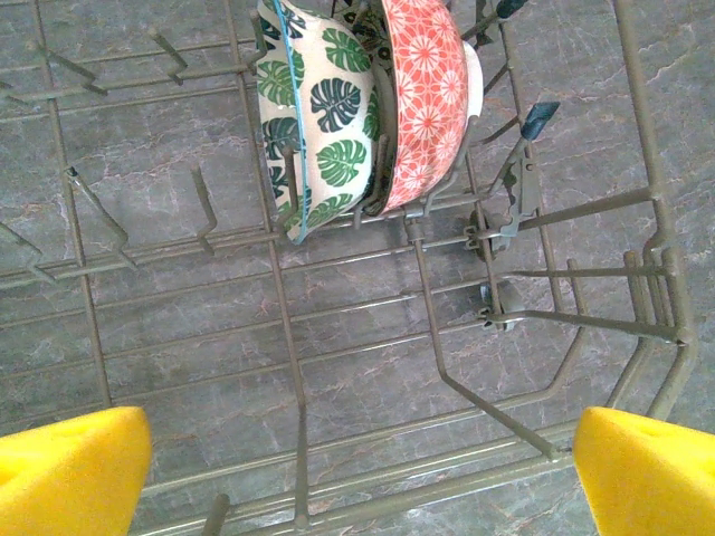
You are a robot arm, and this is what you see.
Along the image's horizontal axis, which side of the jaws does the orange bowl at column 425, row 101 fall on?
right

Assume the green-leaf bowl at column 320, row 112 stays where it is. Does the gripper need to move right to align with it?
no

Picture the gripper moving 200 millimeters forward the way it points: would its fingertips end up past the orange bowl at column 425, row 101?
yes

